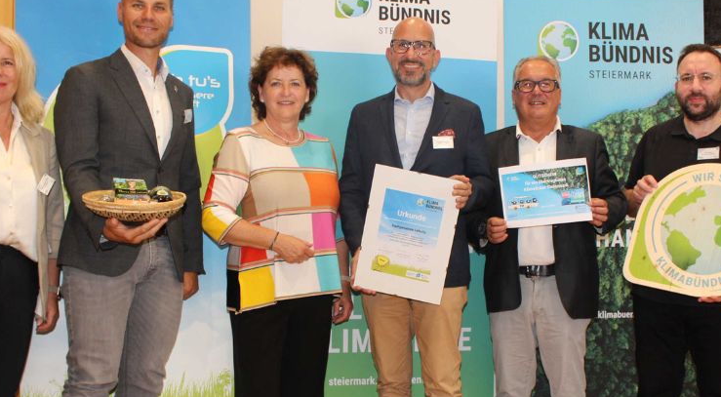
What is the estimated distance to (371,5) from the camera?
3688 mm

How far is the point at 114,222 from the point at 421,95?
1.53 m

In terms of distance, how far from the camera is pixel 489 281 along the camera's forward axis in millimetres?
3278

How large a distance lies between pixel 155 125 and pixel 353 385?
168 centimetres

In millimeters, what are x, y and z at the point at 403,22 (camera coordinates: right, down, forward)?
(192, -790, 3229)

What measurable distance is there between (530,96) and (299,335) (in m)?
1.52

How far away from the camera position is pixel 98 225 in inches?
95.2

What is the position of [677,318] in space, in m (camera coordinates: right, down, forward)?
(1.39, 0.53, 3.16)

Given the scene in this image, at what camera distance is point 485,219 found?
3.24m

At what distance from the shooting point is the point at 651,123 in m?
3.85

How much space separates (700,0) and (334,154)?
2.32 m

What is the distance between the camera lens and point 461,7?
3.78 meters

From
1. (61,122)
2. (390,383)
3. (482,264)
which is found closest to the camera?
(61,122)

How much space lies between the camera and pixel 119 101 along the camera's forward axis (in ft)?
8.54

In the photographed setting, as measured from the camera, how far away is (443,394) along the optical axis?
3.07 metres

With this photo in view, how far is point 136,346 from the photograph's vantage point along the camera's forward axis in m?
2.71

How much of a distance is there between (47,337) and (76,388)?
31.6 inches

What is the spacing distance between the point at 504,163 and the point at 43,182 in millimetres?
1986

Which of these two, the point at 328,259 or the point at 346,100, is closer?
the point at 328,259

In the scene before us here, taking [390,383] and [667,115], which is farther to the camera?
[667,115]

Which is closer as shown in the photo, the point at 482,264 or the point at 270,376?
the point at 270,376

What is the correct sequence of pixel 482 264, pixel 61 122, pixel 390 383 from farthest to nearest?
1. pixel 482 264
2. pixel 390 383
3. pixel 61 122

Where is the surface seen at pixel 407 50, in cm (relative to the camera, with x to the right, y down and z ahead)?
(21, -66, 318)
